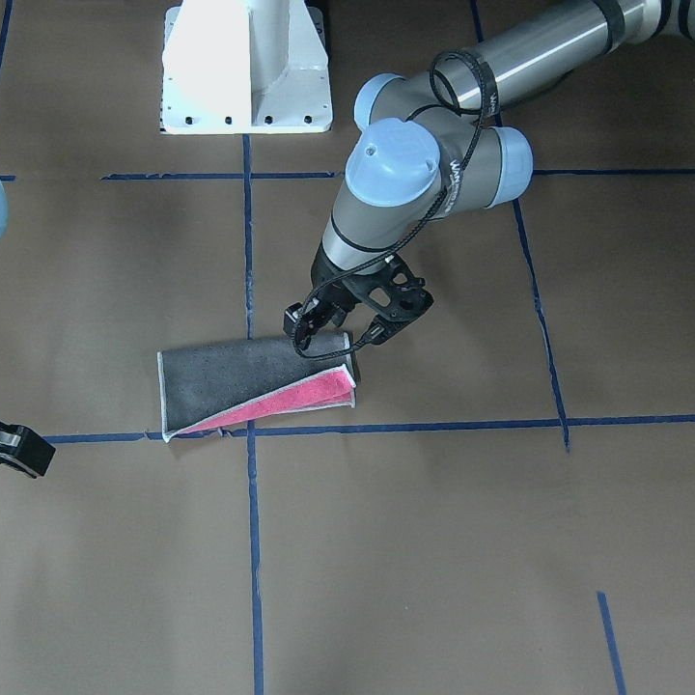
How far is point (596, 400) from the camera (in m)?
0.876
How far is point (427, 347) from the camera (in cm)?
89.1
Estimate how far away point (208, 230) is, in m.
0.956
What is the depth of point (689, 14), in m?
0.746
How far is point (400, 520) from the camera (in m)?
0.798
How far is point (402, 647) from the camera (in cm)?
74.1
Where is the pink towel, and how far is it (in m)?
(208, 386), 0.850 m
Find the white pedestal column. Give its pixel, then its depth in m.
(230, 66), 1.005 m
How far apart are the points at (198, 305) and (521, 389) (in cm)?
44.5
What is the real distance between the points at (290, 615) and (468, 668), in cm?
20.4
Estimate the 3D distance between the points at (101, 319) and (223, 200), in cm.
24.9
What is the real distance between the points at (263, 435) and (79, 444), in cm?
22.5
